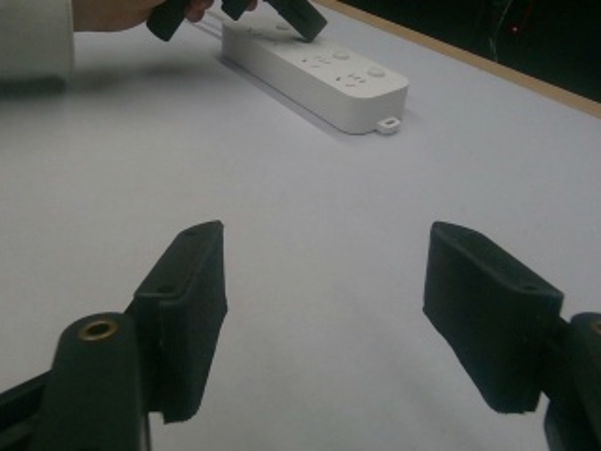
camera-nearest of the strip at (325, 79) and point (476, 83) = The strip at (325, 79).
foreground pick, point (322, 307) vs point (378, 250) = Point (322, 307).
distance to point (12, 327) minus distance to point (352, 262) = -53 mm.
